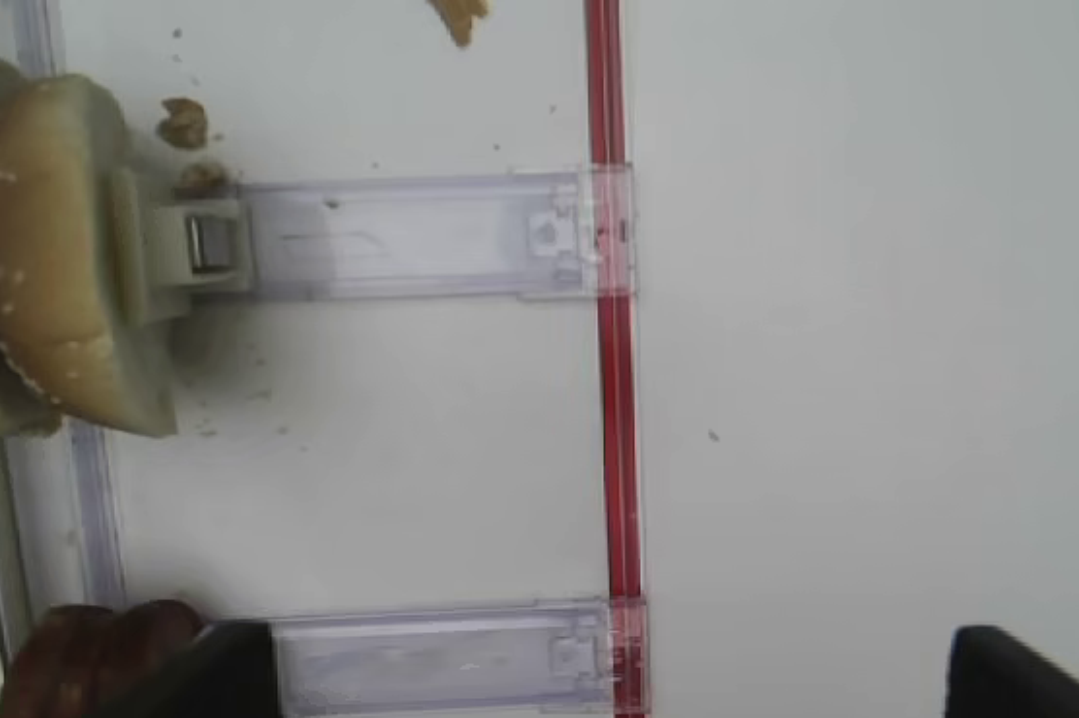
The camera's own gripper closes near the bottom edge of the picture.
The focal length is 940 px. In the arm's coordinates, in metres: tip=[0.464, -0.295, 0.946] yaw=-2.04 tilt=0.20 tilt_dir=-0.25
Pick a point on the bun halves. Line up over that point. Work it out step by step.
Bun halves: at (66, 255)
Where the gripper would land: (633, 436)
Gap right in the picture ≈ -0.113 m
Gap up in the picture ≈ 0.053 m
Picture right, in the arm's axes = (cos(yaw), sin(yaw)) = (cos(-2.04), sin(-2.04)) = (-0.452, -0.892)
Picture up, in the arm's axes = (-sin(yaw), cos(yaw)) = (0.892, -0.452)
Move = gap right × picture right + gap up × picture up = -0.113 × (-0.452, -0.892) + 0.053 × (0.892, -0.452) = (0.098, 0.077) m
Goal = tip + move = (0.464, -0.295) + (0.098, 0.077) = (0.562, -0.218) m
Distance to move = √(0.098² + 0.077²) = 0.125 m
Lined up to begin with (within 0.02 m)? 0.125 ≥ 0.02, so no
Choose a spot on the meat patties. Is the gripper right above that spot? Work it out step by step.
Meat patties: at (86, 670)
Where the gripper would land: (633, 436)
Gap right in the picture ≈ -0.145 m
Gap up in the picture ≈ -0.055 m
Picture right, in the arm's axes = (cos(yaw), sin(yaw)) = (cos(-2.04), sin(-2.04)) = (-0.452, -0.892)
Picture up, in the arm's axes = (-sin(yaw), cos(yaw)) = (0.892, -0.452)
Move = gap right × picture right + gap up × picture up = -0.145 × (-0.452, -0.892) + (-0.055) × (0.892, -0.452) = (0.016, 0.154) m
Goal = tip + move = (0.464, -0.295) + (0.016, 0.154) = (0.480, -0.141) m
Distance to move = √(0.016² + 0.154²) = 0.155 m
Lined up (within 0.02 m)? 0.155 ≥ 0.02, so no
